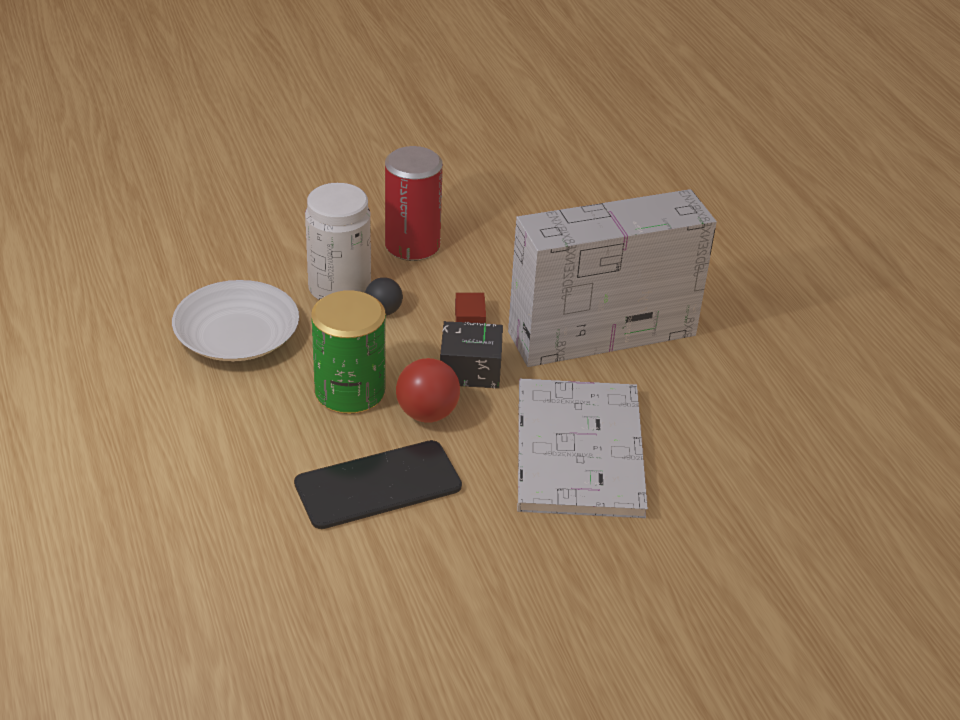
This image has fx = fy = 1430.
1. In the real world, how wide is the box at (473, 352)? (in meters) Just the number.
0.06
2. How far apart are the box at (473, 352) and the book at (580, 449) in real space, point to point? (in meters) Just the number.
0.16
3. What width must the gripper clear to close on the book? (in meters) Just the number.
0.12
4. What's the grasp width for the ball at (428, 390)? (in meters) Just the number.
0.06
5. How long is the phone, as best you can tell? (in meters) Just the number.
0.15
